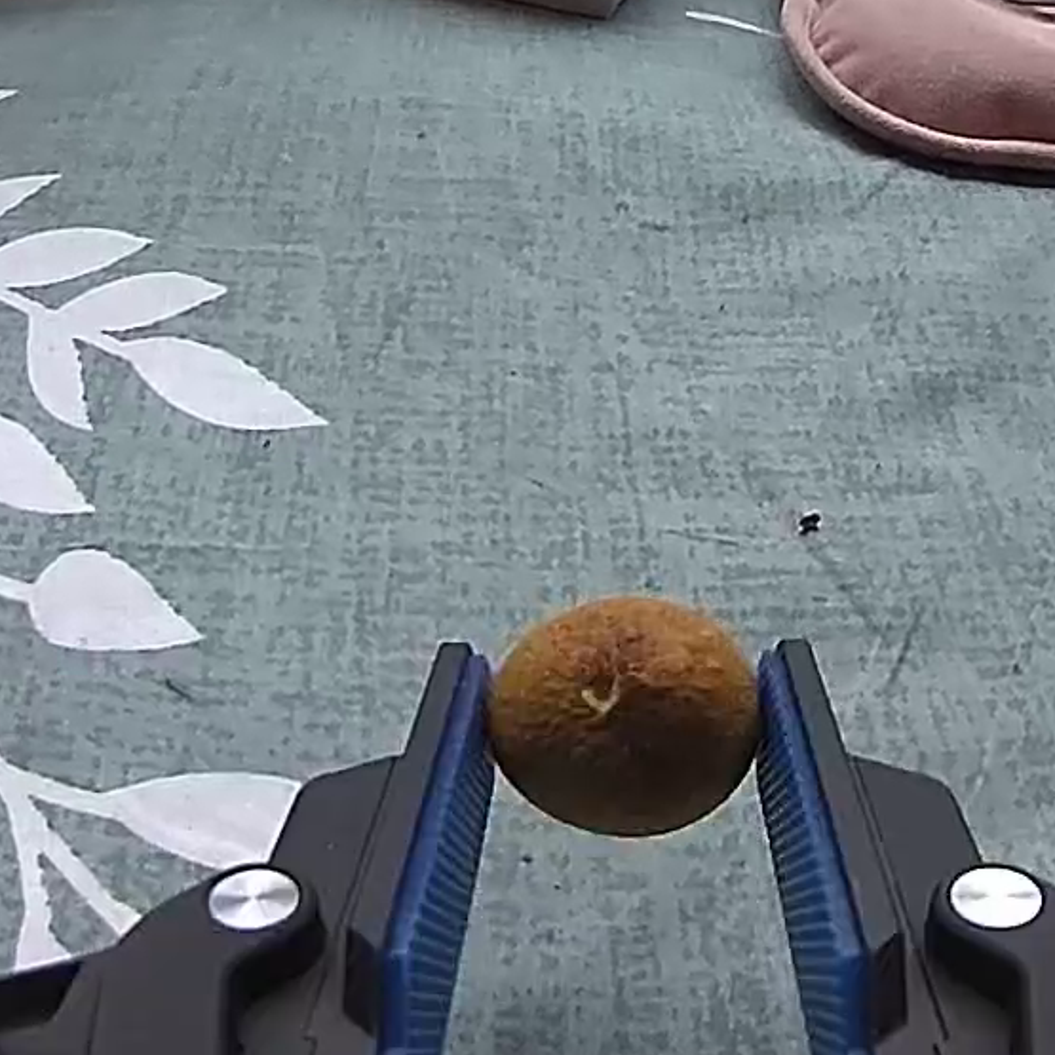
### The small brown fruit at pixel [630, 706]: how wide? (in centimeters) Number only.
2.6

